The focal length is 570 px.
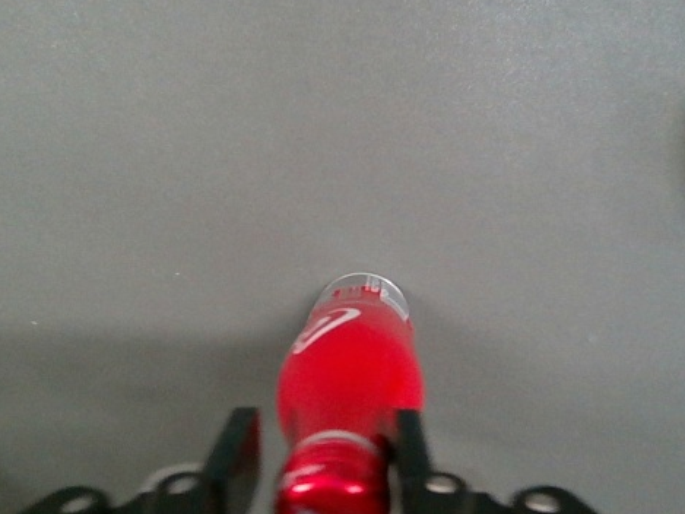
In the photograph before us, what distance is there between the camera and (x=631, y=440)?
1.014ft

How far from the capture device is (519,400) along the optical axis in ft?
1.012

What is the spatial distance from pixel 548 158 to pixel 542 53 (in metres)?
0.054

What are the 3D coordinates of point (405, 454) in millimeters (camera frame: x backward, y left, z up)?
(-122, -14, -43)

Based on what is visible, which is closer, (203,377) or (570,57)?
(570,57)

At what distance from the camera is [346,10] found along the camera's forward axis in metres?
0.285

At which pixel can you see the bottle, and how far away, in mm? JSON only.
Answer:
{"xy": [348, 383], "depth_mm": 164}

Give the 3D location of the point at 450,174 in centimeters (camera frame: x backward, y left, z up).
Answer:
(-29.4, -5.7, 4.3)

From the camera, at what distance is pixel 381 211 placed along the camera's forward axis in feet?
0.978

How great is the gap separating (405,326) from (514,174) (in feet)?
0.357

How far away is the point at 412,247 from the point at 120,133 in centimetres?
16.6

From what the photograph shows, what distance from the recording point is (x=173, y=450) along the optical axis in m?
0.320

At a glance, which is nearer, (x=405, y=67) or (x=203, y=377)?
(x=405, y=67)

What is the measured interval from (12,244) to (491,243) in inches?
10.23

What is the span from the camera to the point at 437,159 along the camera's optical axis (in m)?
0.293

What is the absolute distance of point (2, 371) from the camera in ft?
1.043

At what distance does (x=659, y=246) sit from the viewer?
29.5cm
